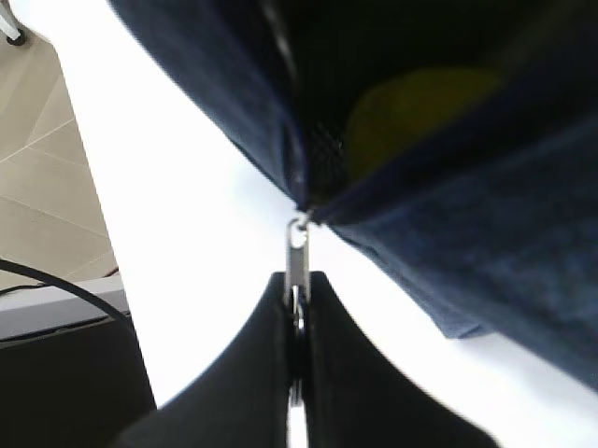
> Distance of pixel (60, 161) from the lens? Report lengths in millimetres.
~1263 millimetres.
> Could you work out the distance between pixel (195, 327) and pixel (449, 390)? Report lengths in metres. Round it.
~0.12 metres.
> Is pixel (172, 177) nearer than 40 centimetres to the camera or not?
Yes.
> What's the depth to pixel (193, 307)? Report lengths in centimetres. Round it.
~23 centimetres.
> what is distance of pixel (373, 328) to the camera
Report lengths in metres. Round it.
~0.21 metres.
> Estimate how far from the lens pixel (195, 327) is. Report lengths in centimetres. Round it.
~23 centimetres.
